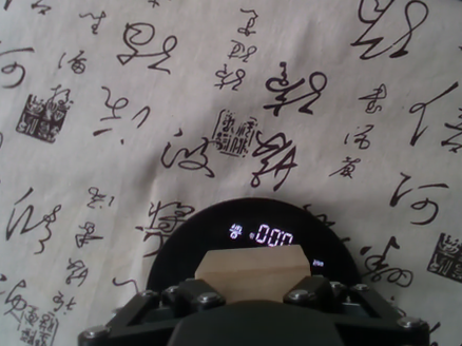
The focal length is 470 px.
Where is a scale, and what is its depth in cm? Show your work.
Pixel: (198, 233)
Edge pixels: (160, 247), (341, 241)
Size in the image = √((341 − 160)² + (247 − 241)²) = 181 px
Real size ≈ 12.1 cm
Depth = focal length × real size / size in the image = 470 × 12.1 / 181 = 31.4 cm
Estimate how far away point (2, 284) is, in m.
0.349
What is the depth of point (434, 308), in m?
0.333
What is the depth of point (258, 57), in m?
0.321
